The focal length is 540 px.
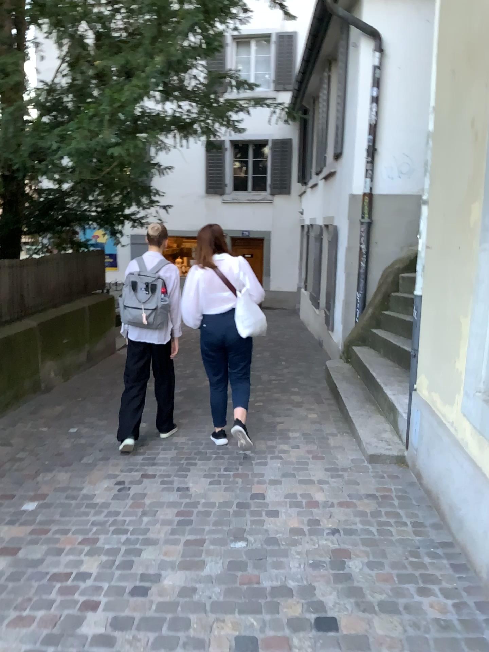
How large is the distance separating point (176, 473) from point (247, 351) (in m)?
1.02

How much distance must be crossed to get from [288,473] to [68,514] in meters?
1.37

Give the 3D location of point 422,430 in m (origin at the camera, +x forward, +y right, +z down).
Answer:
(3.20, 1.06, 0.66)

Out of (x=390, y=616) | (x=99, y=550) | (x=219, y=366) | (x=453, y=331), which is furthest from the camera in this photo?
(x=219, y=366)

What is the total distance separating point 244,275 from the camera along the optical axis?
12.8 feet

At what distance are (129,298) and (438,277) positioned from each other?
7.01ft

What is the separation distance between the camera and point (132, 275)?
3.98 meters

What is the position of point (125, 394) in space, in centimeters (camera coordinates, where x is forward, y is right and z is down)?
(412, -90, 58)

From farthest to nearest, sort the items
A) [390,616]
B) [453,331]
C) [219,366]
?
[219,366] → [453,331] → [390,616]

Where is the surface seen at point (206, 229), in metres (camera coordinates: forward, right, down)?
(3.94, -0.27, -0.65)

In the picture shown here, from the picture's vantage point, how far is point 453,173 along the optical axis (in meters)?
2.94

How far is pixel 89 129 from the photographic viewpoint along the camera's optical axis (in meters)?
3.82

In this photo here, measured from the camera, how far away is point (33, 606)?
229cm

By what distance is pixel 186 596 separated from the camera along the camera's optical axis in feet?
7.60

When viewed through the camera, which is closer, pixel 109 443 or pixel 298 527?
pixel 298 527

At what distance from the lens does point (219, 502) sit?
10.4 feet

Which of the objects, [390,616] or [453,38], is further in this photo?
[453,38]

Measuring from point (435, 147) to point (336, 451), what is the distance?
216 centimetres

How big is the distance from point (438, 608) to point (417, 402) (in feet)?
4.14

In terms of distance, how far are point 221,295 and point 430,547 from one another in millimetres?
2089

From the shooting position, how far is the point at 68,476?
11.9 ft

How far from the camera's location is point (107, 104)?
3.81 meters

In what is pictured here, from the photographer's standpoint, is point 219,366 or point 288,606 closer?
point 288,606
